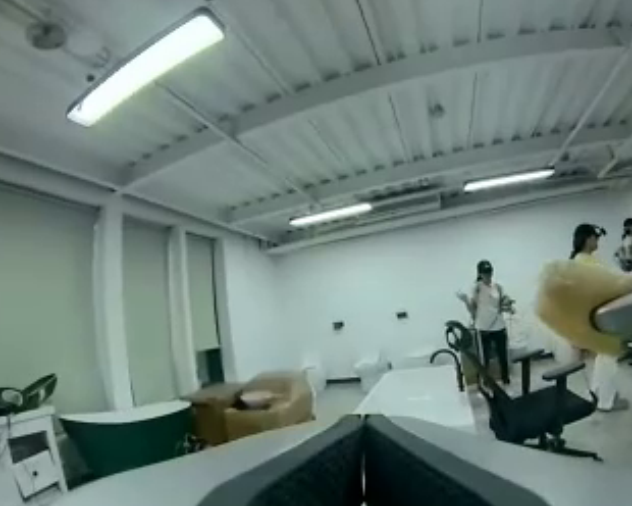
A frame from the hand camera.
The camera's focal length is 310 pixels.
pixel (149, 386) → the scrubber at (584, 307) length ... 3.8 m.
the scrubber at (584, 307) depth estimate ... 0.2 m.
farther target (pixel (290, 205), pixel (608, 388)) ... Pixel (290, 205).
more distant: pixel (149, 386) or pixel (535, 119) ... Pixel (149, 386).
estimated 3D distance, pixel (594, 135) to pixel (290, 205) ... 4.0 m.
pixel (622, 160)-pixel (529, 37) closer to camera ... Pixel (529, 37).
